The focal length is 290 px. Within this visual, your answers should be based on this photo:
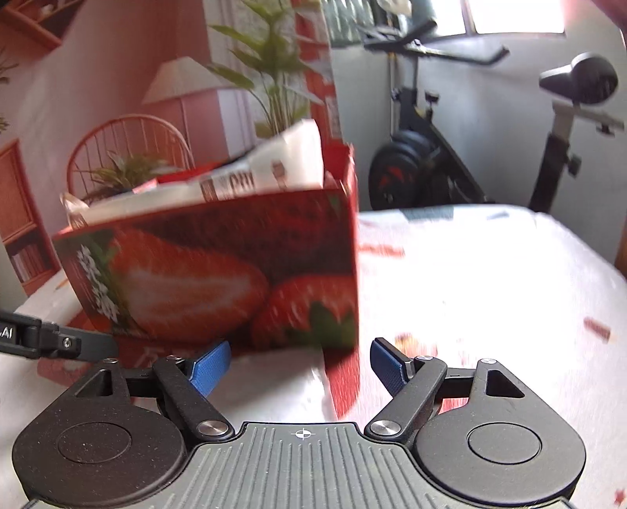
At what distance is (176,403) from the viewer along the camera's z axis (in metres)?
0.066

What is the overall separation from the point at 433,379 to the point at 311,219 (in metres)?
0.121

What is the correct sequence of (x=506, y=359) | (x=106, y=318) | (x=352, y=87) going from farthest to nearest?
(x=352, y=87) > (x=106, y=318) > (x=506, y=359)

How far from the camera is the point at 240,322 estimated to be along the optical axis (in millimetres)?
229

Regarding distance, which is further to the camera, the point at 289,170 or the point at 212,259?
the point at 212,259

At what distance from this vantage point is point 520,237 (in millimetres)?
336

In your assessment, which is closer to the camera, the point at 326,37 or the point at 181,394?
the point at 181,394

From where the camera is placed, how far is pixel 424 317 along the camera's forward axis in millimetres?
243

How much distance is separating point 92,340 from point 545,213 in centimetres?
91.0

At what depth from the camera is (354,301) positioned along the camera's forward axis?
0.201 m

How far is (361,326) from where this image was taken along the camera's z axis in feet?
0.815

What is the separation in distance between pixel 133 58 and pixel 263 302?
2.864 feet

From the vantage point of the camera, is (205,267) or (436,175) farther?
(436,175)

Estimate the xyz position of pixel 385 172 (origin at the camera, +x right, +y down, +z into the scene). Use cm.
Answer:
(36.5, -42.9, 114.8)

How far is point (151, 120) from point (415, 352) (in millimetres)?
872

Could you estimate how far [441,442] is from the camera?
5.0 centimetres

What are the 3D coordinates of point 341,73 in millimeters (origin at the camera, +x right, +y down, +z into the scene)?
(195, -929, 1116)

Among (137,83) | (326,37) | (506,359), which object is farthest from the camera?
(326,37)

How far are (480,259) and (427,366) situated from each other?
286 mm

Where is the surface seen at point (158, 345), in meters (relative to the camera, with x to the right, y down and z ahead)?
(-0.139, 0.071, 0.262)

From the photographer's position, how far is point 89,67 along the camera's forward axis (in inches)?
20.73

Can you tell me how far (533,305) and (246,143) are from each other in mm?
848

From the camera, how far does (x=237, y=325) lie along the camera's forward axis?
9.12 inches
